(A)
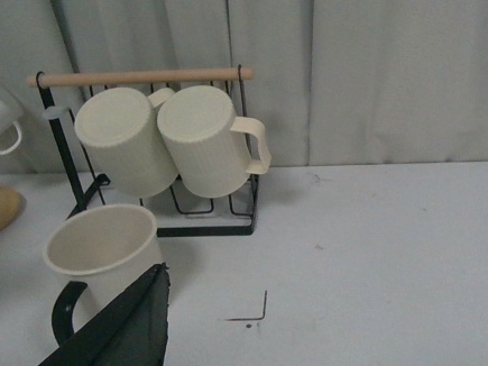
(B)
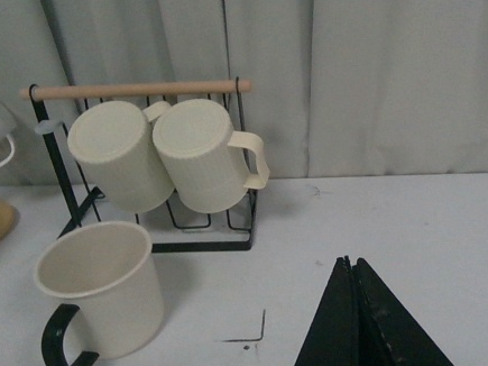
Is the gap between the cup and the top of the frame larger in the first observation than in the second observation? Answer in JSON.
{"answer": "no"}
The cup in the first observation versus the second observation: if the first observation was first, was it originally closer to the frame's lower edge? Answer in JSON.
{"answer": "no"}
